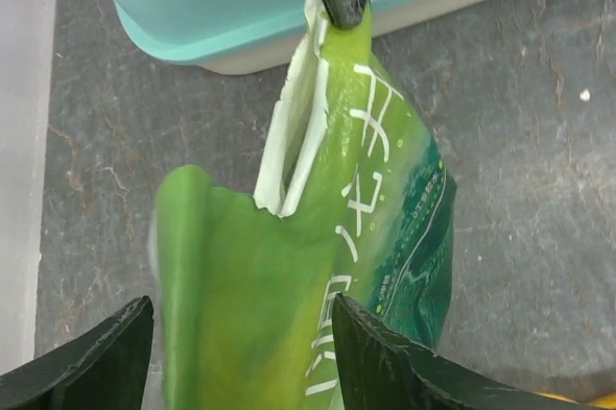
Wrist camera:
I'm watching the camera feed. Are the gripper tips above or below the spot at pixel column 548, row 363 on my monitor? Above
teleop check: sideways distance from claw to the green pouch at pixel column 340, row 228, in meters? 0.042 m right
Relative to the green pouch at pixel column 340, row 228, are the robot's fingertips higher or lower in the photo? Lower
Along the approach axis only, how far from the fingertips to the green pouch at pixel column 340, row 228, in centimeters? Around 5.0 cm
